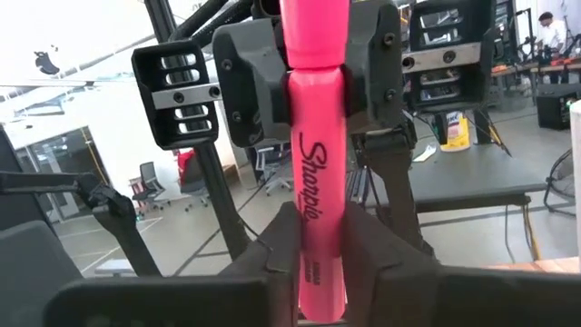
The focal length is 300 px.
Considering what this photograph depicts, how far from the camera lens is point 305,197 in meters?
0.102

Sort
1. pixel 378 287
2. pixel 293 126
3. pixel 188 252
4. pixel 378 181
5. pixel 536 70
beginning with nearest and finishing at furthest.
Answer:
pixel 378 287 → pixel 293 126 → pixel 378 181 → pixel 188 252 → pixel 536 70

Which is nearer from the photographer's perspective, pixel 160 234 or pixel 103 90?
pixel 160 234

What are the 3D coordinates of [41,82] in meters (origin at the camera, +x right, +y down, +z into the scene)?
(-3.510, -1.198, 4.145)

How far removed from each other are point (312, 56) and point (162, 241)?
14.733 feet

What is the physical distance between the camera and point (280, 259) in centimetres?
6.5

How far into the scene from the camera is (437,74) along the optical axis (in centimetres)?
15.8

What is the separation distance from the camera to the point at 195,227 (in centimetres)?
426.1

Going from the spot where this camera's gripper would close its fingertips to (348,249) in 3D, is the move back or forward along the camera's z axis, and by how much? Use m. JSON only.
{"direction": "back", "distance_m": 0.027}

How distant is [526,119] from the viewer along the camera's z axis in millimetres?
4755

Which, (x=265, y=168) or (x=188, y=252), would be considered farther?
(x=265, y=168)

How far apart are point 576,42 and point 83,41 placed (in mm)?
7247

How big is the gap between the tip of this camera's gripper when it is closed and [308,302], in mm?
37

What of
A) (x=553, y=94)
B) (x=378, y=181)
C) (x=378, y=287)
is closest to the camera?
(x=378, y=287)

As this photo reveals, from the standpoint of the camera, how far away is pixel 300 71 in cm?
9.0

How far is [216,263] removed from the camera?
298.2 centimetres

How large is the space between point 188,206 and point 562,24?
6.607m

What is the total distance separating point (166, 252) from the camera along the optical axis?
3.629 meters

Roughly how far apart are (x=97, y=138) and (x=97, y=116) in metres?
0.364

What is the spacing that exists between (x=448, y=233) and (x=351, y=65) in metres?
2.774

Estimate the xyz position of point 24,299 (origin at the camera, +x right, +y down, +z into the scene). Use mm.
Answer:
(-1153, 584, 1280)

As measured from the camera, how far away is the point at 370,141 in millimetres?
511

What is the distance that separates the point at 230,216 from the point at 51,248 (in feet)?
4.478

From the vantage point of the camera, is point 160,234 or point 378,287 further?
point 160,234

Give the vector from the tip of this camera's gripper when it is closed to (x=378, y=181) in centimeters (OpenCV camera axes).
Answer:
(32.7, 3.7, 98.8)

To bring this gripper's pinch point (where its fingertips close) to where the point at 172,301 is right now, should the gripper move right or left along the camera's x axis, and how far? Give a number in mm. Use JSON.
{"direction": "left", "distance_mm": 24}

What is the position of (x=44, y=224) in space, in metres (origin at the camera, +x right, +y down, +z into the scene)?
(-1.216, 0.293, 1.458)
